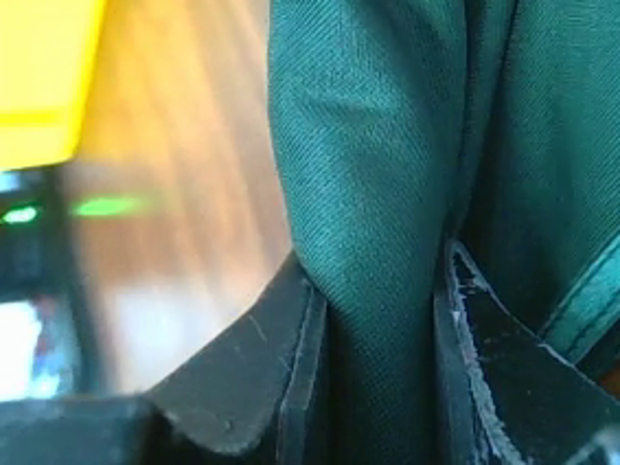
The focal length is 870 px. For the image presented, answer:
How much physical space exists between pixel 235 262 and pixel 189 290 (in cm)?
4.6

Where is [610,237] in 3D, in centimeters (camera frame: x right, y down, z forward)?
(4.0, 0.1, 11.2)

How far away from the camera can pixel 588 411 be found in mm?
78

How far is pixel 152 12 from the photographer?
307 mm

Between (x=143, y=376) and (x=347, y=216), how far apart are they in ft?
0.87

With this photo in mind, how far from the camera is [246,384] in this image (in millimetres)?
86

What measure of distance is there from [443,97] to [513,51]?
0.061 ft

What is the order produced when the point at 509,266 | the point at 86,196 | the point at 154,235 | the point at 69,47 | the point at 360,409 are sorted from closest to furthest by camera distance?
the point at 360,409
the point at 509,266
the point at 154,235
the point at 69,47
the point at 86,196

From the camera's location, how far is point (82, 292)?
45.4 cm

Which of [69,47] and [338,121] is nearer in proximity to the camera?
[338,121]

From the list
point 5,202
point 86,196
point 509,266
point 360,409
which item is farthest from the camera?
point 5,202

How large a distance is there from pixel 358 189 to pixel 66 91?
321 mm

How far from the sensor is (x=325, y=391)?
0.10 m

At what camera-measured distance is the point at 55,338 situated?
1.535 feet

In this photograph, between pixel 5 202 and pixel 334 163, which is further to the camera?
pixel 5 202

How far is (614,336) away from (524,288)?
1.9 cm

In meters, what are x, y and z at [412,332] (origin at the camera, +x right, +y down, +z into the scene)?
(0.014, 0.013, 0.113)

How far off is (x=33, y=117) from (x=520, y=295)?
0.33 meters

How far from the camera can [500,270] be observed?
137mm

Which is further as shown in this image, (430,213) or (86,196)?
(86,196)

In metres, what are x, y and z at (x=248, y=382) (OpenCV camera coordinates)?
(-0.006, 0.014, 0.087)

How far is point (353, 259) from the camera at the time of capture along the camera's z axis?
112mm

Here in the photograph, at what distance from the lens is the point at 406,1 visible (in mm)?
115
